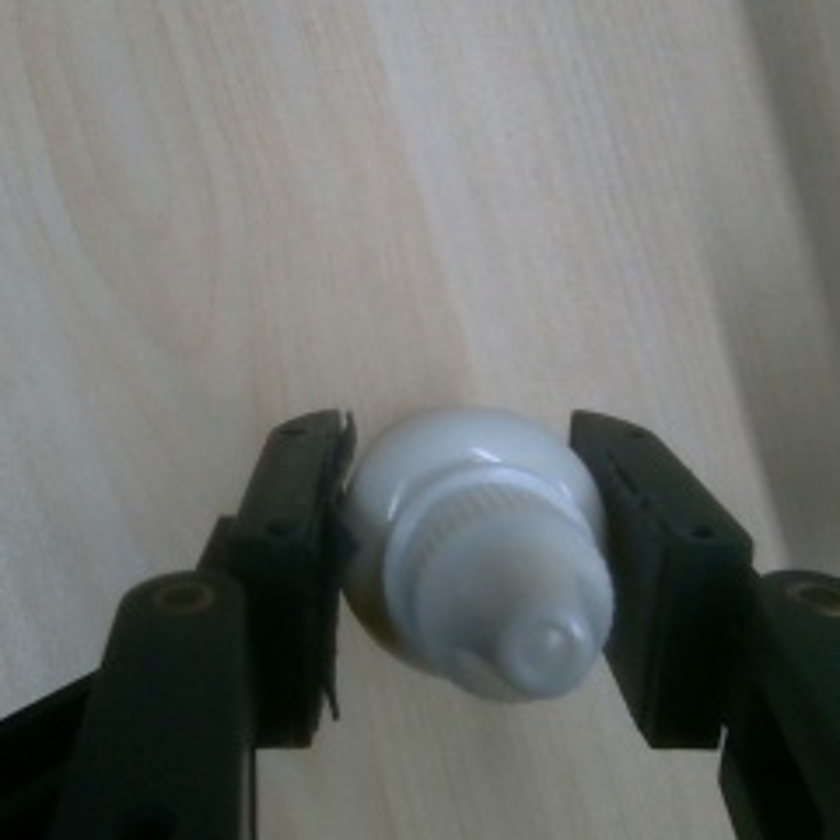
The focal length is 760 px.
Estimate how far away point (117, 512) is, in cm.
13.4
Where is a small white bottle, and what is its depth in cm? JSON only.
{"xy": [481, 554], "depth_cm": 7.2}
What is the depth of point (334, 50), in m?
0.135
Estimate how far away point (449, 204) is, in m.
0.138
